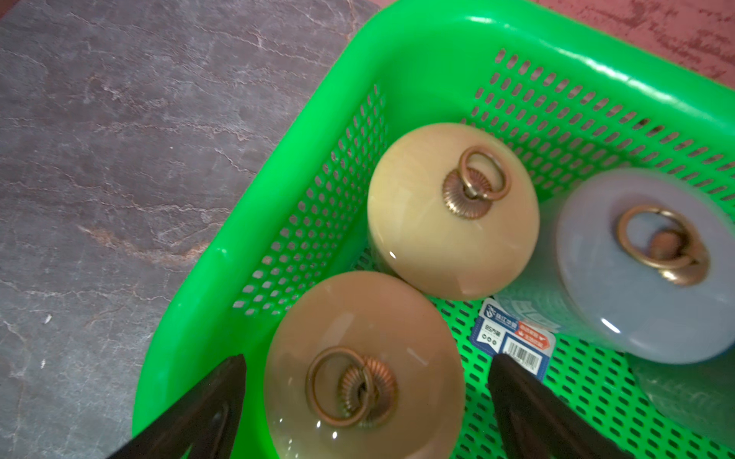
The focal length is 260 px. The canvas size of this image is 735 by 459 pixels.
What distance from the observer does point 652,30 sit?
0.666 feet

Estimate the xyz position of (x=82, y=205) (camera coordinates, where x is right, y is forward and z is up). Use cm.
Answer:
(-23.1, 21.3, 1.5)

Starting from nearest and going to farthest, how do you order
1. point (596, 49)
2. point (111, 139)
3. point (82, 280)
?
point (596, 49) → point (82, 280) → point (111, 139)

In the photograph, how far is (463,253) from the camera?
0.11 meters

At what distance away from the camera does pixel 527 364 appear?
18.1cm

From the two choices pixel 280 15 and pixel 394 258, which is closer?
pixel 394 258

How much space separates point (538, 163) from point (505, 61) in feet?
0.24

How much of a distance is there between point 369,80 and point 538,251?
116 mm

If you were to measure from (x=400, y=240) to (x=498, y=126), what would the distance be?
123 mm

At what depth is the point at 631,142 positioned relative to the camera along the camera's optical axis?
0.471ft

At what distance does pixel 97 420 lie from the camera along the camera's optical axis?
179 mm

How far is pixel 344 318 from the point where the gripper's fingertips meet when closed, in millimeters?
19

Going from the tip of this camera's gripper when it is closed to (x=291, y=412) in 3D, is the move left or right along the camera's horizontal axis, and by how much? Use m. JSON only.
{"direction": "left", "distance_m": 0.027}

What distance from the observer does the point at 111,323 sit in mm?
193

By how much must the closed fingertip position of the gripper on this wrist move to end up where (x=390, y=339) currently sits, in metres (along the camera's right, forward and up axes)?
(0.010, 0.003, 0.010)

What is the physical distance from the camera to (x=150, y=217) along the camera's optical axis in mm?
210

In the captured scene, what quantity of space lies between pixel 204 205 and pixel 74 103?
160 mm

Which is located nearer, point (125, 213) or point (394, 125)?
point (394, 125)

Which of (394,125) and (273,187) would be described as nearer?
(273,187)

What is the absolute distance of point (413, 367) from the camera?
96 mm

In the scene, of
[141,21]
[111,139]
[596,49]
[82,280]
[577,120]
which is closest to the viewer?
[596,49]

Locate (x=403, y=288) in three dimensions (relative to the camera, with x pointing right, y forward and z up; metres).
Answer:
(0.017, 0.108, -0.025)

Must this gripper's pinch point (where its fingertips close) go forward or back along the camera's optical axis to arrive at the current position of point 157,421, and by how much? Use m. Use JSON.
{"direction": "back", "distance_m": 0.030}

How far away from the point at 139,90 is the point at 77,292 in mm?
169

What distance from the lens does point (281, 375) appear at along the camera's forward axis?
9.9cm

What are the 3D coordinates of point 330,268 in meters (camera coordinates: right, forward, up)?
(-0.023, 0.191, -0.030)

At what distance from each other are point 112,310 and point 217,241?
16.6 cm
